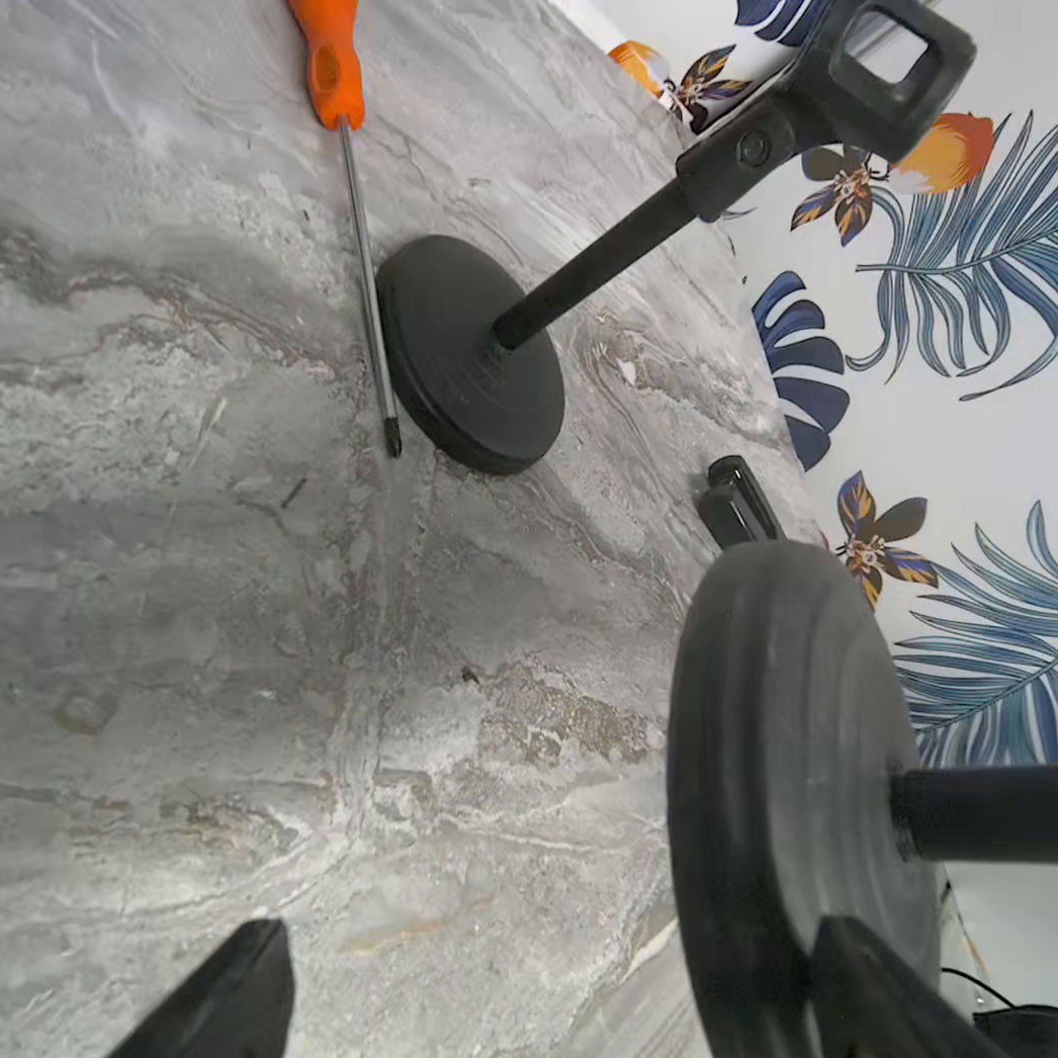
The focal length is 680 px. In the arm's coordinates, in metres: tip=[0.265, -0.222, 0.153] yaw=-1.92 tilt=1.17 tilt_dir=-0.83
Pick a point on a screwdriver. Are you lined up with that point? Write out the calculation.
Screwdriver: pixel (324, 82)
Where the gripper would land, going straight down: (166, 957)
Error right in the image ≈ -0.023 m (measured in the arm's xy plane; from this camera angle, the point appears right of the landing spot)
Error up in the image ≈ 0.320 m
Image right, in the arm's axes = (cos(yaw), sin(yaw)) = (cos(-1.92), sin(-1.92)) = (-0.342, -0.940)
Image up, in the arm's axes = (-sin(yaw), cos(yaw)) = (0.940, -0.342)
Move = error right * image right + error up * image up = -0.023 * (-0.342, -0.940) + 0.320 * (0.940, -0.342) = (0.309, -0.088) m
New position = tip + move = (0.265, -0.222) + (0.309, -0.088) = (0.574, -0.310) m
Distance to move = sqrt(0.309^2 + (-0.088)^2) = 0.321 m
Lined up (within 0.02 m)? 0.321 >= 0.02, so no
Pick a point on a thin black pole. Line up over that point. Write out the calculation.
Thin black pole: pixel (662, 212)
Where the gripper would land, going straight down: (166, 957)
Error right in the image ≈ 0.074 m
Error up in the image ≈ 0.237 m
Image right, in the arm's axes = (cos(yaw), sin(yaw)) = (cos(-1.92), sin(-1.92)) = (-0.342, -0.940)
Image up, in the arm's axes = (-sin(yaw), cos(yaw)) = (0.940, -0.342)
Move = error right * image right + error up * image up = 0.074 * (-0.342, -0.940) + 0.237 * (0.940, -0.342) = (0.197, -0.151) m
New position = tip + move = (0.265, -0.222) + (0.197, -0.151) = (0.462, -0.373) m
Distance to move = sqrt(0.197^2 + (-0.151)^2) = 0.248 m
Lined up before moving (within 0.02 m)? 0.248 >= 0.02, so no
